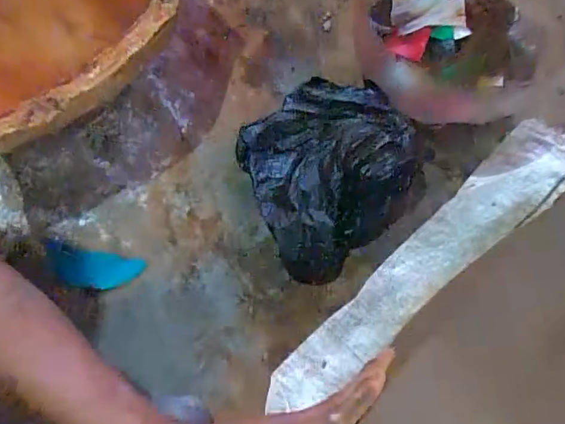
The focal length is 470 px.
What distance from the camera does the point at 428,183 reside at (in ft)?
1.758

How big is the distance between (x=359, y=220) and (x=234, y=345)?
7.67 inches

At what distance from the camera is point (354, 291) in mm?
535

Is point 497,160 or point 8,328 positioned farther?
point 497,160

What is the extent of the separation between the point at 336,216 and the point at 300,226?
1.68 inches

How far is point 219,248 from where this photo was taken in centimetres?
55.4

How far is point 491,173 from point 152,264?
0.415m

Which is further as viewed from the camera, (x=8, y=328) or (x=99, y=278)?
(x=99, y=278)

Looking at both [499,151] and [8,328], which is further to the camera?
[499,151]

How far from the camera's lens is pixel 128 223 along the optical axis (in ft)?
1.878

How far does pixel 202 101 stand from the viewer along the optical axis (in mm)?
599

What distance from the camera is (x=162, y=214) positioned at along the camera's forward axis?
56.8 cm

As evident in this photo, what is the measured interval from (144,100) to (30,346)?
0.332 meters

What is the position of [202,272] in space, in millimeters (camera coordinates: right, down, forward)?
(-92, 68, 554)

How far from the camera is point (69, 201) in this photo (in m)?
0.578

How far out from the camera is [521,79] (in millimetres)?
550

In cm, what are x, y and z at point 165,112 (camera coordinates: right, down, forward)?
(-15.0, -12.9, 59.5)

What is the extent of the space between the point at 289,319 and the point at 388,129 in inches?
9.47

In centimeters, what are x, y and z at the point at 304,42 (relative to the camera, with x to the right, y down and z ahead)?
(3.0, -23.1, 61.2)

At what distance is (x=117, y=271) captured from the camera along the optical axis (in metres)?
0.564

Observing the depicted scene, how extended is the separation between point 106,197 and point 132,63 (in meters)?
0.171
